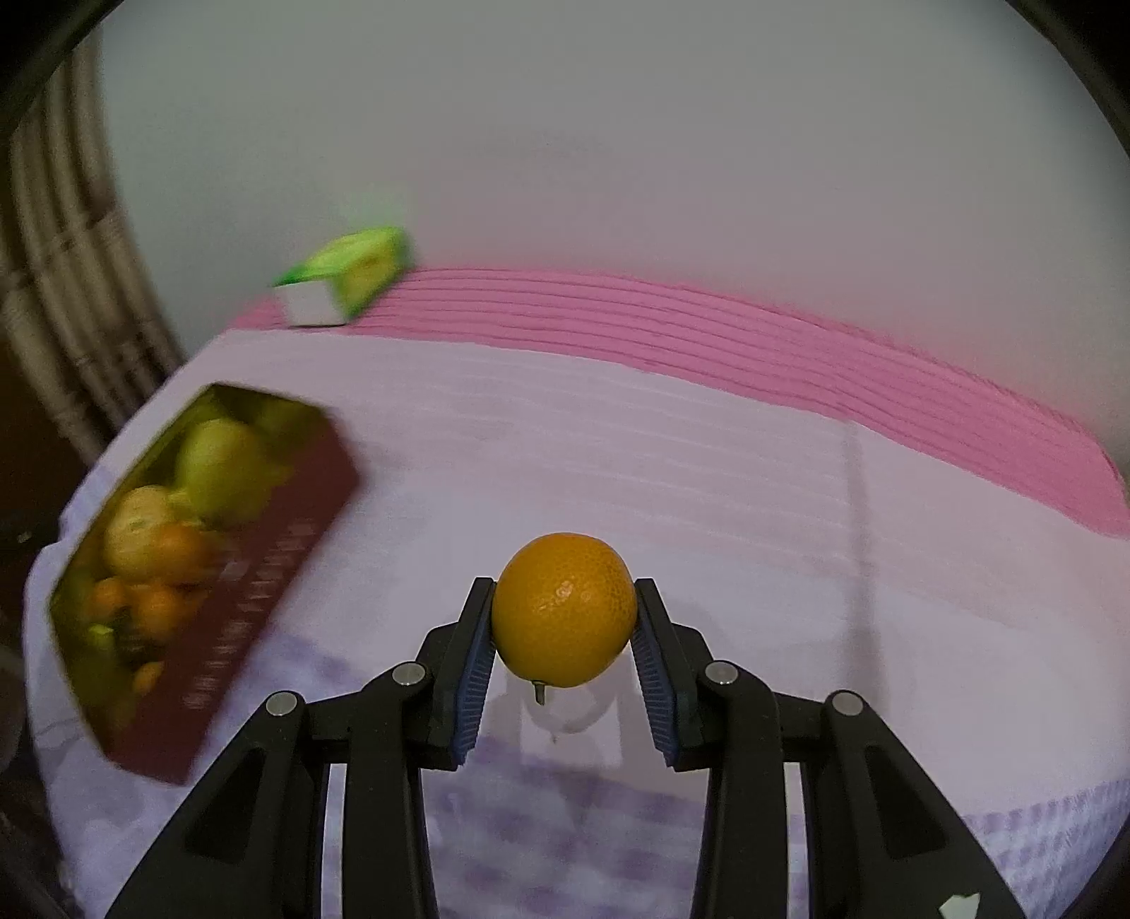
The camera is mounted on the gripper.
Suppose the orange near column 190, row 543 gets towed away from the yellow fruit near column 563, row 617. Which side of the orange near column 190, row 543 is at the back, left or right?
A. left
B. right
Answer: B
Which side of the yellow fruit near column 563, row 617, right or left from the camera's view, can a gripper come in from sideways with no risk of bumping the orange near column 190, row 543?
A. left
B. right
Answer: B
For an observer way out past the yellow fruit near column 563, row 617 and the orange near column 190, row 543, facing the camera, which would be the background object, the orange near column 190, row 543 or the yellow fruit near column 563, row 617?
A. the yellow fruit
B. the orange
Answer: A
